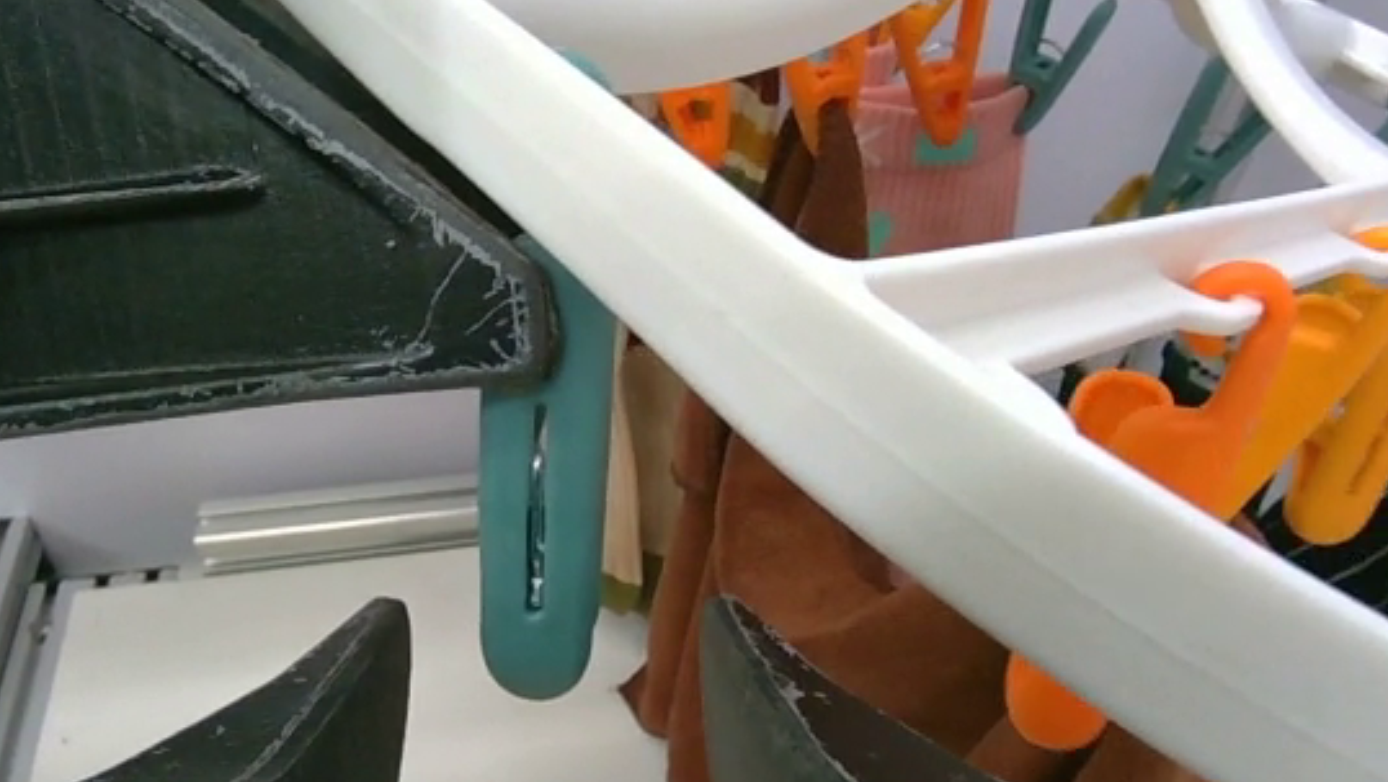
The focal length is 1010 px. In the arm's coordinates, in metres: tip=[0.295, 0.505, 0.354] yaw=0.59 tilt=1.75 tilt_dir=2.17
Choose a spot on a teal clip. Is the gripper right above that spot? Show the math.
Teal clip: at (537, 538)
Where the gripper would land: (555, 625)
Offset right in the picture: about -0.004 m
Offset up in the picture: about -0.014 m, ignoring height (the point only appears above the landing spot because of the viewpoint)
Picture right, in the arm's axes = (cos(yaw), sin(yaw)) = (cos(0.59), sin(0.59)) = (0.831, 0.556)
Picture up, in the arm's axes = (-sin(yaw), cos(yaw)) = (-0.556, 0.831)
Move = offset right * picture right + offset up * picture up = -0.004 * (0.831, 0.556) + (-0.014) * (-0.556, 0.831) = (0.004, -0.014) m
New position = tip + move = (0.295, 0.505) + (0.004, -0.014) = (0.299, 0.491) m
Length of the move = sqrt(0.004^2 + (-0.014)^2) = 0.015 m
Lined up (within 0.02 m)? 0.015 < 0.02, so yes
